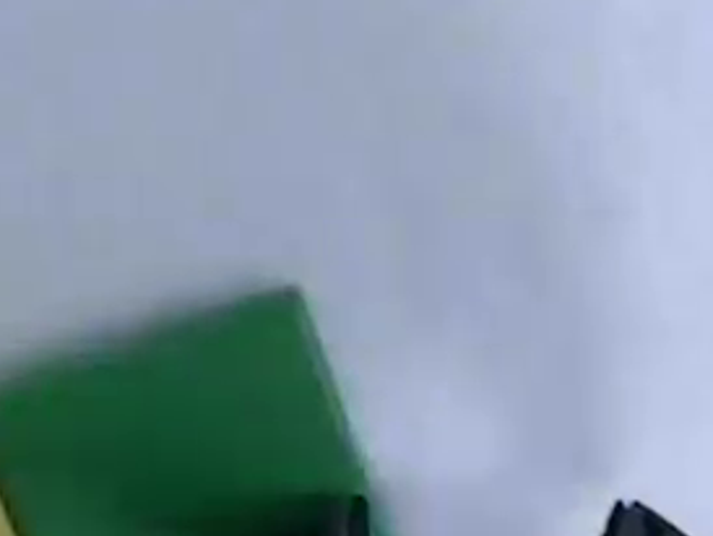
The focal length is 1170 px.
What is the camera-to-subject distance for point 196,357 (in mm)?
123

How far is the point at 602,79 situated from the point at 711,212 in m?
0.019

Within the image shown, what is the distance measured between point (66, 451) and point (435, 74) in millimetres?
56

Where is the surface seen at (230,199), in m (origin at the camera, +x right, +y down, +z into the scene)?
(-0.013, -0.007, 0.127)

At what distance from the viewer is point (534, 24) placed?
0.124m

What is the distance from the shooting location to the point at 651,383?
13.0 centimetres

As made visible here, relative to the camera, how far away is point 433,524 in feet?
0.436

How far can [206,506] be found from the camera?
0.126 m

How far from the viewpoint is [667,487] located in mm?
132

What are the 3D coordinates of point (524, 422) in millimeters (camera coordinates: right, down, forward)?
(19, 18, 131)

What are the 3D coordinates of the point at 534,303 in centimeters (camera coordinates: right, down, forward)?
(2.0, 0.4, 12.9)

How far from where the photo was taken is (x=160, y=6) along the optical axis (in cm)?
12.3

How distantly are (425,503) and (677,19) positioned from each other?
2.35 inches

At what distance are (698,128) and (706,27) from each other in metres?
0.011

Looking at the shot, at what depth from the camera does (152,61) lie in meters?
0.124

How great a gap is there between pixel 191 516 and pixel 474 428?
0.033 metres

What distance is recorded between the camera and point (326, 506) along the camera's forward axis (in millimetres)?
124
